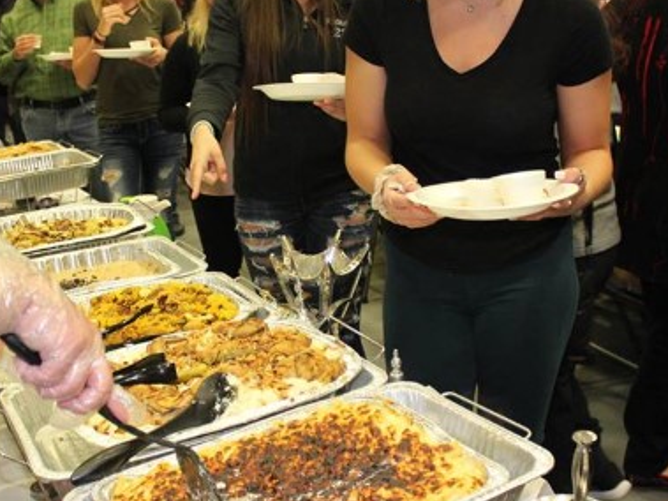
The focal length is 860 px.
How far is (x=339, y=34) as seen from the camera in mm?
2143

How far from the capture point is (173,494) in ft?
3.52

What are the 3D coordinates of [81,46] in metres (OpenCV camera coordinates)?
(-1.04, -0.84, 3.47)

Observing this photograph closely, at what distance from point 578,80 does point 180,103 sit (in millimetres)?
1722

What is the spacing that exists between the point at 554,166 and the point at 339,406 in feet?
2.09

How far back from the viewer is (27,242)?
2.20 m

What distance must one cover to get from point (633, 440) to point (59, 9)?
10.1 ft

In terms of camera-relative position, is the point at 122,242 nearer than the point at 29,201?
Yes

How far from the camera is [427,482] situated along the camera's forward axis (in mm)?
1096

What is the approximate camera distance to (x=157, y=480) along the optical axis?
1.10 meters

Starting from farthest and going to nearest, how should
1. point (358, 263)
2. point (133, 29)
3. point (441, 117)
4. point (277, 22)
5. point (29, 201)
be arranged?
point (133, 29) > point (29, 201) > point (277, 22) > point (358, 263) > point (441, 117)

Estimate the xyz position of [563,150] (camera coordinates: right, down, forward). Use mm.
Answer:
(428, -187, 1623)

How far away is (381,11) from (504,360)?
0.68 metres

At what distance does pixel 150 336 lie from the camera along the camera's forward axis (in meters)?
1.58

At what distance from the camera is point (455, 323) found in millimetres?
1578

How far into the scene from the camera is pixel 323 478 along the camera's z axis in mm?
1119

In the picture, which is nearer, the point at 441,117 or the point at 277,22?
the point at 441,117

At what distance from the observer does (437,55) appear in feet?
4.96

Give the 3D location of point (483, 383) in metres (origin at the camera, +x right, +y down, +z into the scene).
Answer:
(0.28, 0.25, 1.64)

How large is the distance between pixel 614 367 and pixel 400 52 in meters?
1.99

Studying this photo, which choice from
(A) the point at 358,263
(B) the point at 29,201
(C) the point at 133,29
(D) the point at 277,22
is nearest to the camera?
(A) the point at 358,263

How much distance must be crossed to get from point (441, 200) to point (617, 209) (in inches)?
44.6

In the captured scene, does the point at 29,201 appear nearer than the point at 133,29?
Yes
